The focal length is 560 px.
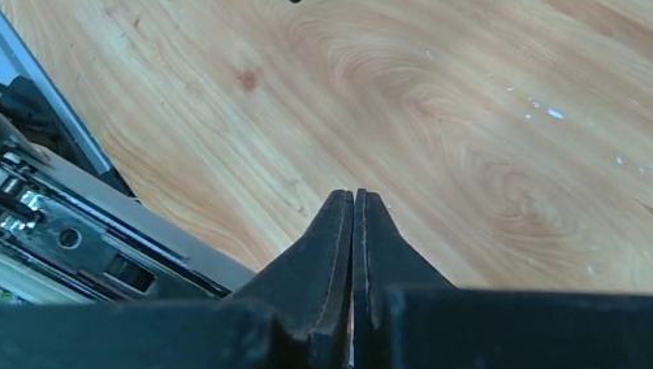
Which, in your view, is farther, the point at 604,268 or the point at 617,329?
the point at 604,268

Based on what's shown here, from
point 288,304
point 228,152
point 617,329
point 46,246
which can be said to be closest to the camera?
point 617,329

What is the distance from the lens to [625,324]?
1.29 inches

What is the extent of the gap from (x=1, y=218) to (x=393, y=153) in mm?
223

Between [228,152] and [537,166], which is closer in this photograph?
[537,166]

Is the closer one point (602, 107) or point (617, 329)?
point (617, 329)

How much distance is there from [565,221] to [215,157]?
0.22 m

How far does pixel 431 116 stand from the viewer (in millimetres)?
308

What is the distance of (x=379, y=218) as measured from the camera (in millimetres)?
122

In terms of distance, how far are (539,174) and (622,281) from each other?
62mm

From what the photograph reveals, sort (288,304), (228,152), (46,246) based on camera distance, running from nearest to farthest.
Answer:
(288,304)
(46,246)
(228,152)

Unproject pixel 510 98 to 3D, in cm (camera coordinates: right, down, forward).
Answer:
(9.8, -4.6, 28.9)

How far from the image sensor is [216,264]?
13.9 cm

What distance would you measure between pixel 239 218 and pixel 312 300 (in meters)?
0.28

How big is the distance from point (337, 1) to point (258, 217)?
0.15m

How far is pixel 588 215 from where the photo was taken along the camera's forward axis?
0.26 m

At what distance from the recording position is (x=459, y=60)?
306 mm

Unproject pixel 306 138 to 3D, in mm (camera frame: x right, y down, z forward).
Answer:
(-12, -29, 344)

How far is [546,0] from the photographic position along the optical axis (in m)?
0.29

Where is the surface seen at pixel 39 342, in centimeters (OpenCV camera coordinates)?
(-1.7, 0.9, 3.4)

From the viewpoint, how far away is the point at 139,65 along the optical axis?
429 millimetres

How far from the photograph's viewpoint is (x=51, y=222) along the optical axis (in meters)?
0.12

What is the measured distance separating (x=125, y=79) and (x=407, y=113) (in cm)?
23.7
